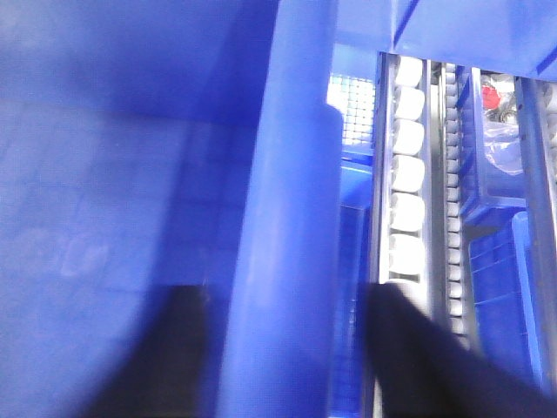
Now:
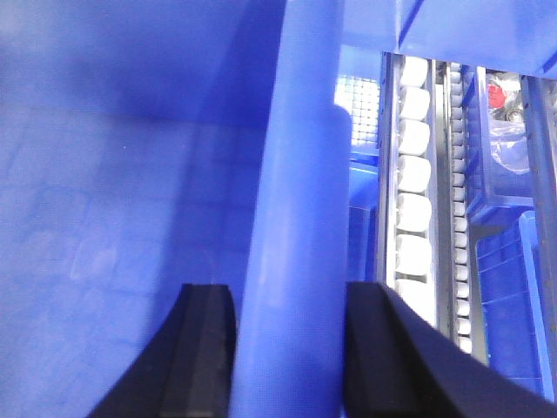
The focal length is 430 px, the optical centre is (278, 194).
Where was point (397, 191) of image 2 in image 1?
[391, 190]
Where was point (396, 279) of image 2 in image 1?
[389, 278]
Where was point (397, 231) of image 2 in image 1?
[390, 230]
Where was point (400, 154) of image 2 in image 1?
[395, 154]
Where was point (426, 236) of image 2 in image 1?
[419, 236]
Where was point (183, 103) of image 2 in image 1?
[177, 100]
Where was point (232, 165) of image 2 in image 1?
[226, 162]
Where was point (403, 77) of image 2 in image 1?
[398, 77]
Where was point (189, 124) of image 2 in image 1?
[183, 122]
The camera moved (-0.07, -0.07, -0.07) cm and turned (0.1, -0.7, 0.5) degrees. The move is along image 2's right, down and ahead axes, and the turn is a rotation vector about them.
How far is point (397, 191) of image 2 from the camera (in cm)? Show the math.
Match in image 1: (391, 190)
Lens distortion: small
Corrected for the turn = (391, 190) rotated by (-0.1, 0.7, -0.5) degrees = (397, 190)
Parallax in y = 190 - 191 = -1 px, too small to triangulate
Estimated depth ≈ 36.7 cm
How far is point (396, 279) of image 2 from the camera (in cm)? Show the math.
Match in image 1: (389, 278)
Lens distortion: small
Corrected for the turn = (389, 278) rotated by (-0.1, 0.7, -0.5) degrees = (395, 278)
Parallax in x = 395 - 396 = -1 px, too small to triangulate
Estimated depth ≈ 34.4 cm
